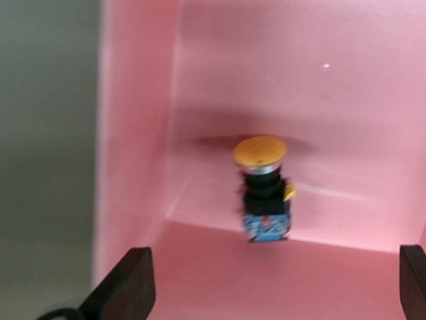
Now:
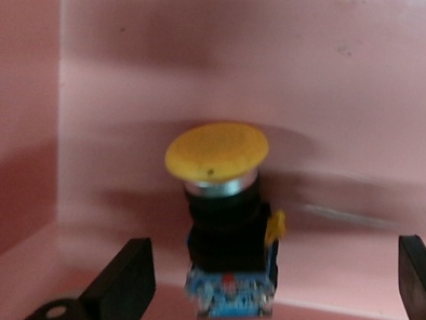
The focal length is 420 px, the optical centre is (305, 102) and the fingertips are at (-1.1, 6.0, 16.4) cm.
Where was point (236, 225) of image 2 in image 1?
[269, 191]
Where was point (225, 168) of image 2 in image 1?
[265, 160]
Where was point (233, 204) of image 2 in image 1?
[267, 179]
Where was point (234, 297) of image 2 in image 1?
[268, 230]
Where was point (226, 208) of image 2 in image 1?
[264, 180]
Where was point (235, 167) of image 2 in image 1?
[270, 159]
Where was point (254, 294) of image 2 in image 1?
[279, 226]
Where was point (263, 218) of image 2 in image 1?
[282, 187]
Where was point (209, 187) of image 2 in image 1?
[256, 169]
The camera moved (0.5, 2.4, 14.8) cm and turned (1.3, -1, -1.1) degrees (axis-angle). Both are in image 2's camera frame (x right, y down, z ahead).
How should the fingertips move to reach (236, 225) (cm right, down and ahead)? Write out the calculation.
Same point in image 1: (269, 191)
Lens distortion: small
With the camera's turn undone = (269, 191) rotated by (-1.3, 1, 1.1) degrees = (274, 200)
Shift in x = 274 - 236 = 38 px
Pixels from centre = 274 - 305 = -31 px
Depth = (focal length × move right - pixels from centre × move ahead) / shift = (420 × 0.5 - (-31) × 14.8) / 38 = (210 - (-458.8)) / 38 = 668.8 / 38 = 17.6 cm
Right of the camera = (x - centre x) × depth / focal length = (236 - 305) × 17.6 / 420 = -2.9 cm
Down from the camera = (y - centre y) × depth / focal length = (225 - 102) × 17.6 / 420 = 5.2 cm
Offset = (right, down, depth) - fingertips = (-2.9, 5.2, 17.6) - (-1.1, 6.0, 16.4) = (-1.8, -0.8, 1.2) cm
Would the fingertips close on that exact spot? maybe
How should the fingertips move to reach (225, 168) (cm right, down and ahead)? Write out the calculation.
Same point in image 1: (265, 160)
Lens distortion: small
With the camera's turn undone = (265, 160) rotated by (-1.3, 1, 1.1) degrees = (271, 169)
Shift in x = 271 - 225 = 46 px
Pixels from centre = 271 - 305 = -34 px
Depth = (focal length × move right - pixels from centre × move ahead) / shift = (420 × 0.5 - (-34) × 14.8) / 46 = (210 - (-503.2)) / 46 = 713.2 / 46 = 15.5 cm
Right of the camera = (x - centre x) × depth / focal length = (225 - 305) × 15.5 / 420 = -3.0 cm
Down from the camera = (y - centre y) × depth / focal length = (168 - 102) × 15.5 / 420 = 2.4 cm
Offset = (right, down, depth) - fingertips = (-3.0, 2.4, 15.5) - (-1.1, 6.0, 16.4) = (-1.9, -3.6, -0.9) cm
Would the fingertips close on that exact spot? no
